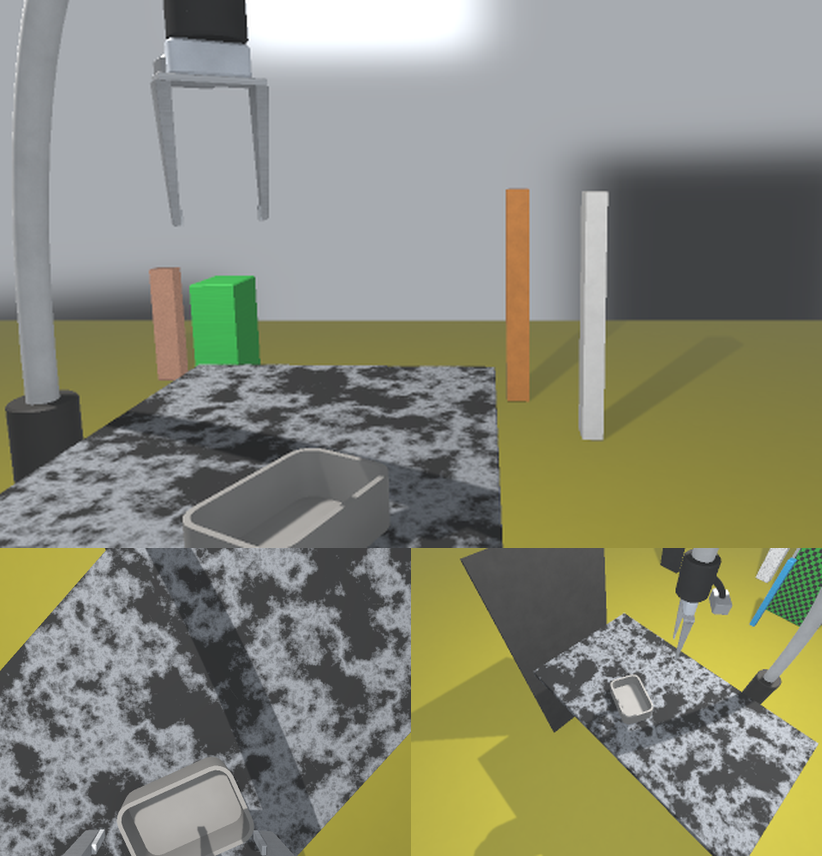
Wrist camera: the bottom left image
[request] Quick check: how far is the bin at pixel (x=187, y=813) from the spot at (x=346, y=845) (centimeters)? Number only.
[reply] 120.1
[request] What distance separates the spot at (x=108, y=768) from the camera (centimeters)? Number only.
[reply] 39.4
[request] Pick the farther one: the spot at (x=346, y=845) or the bin at pixel (x=187, y=813).
[reply] spot at (x=346, y=845)
[request] Which one is less deep in the scene, the spot at (x=370, y=703) or the spot at (x=361, y=847)?
[reply] spot at (x=370, y=703)
[request] Camera distance of the spot at (x=361, y=655) (centimeters)? Number only.
[reply] 42.8
[request] If I'm looking through this camera, how far away is the spot at (x=245, y=713) (centimeters)? Number only.
[reply] 41.3
[request] Please report the distance between the lens and the spot at (x=144, y=722). Measure in centimeters. Number only.
[reply] 39.7
